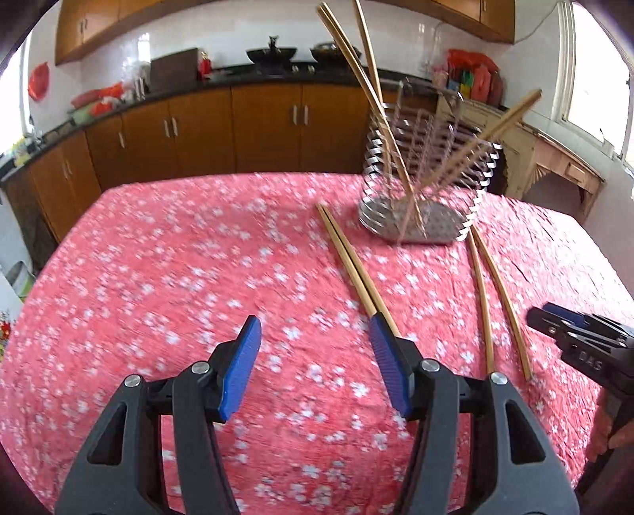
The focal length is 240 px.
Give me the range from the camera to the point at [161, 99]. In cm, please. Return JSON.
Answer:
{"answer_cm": 95.3}
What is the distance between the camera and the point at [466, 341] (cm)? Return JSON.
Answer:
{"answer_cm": 16.8}
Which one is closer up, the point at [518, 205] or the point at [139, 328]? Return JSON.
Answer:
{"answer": "point at [139, 328]"}
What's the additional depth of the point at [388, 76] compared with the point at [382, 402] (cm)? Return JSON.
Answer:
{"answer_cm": 127.8}
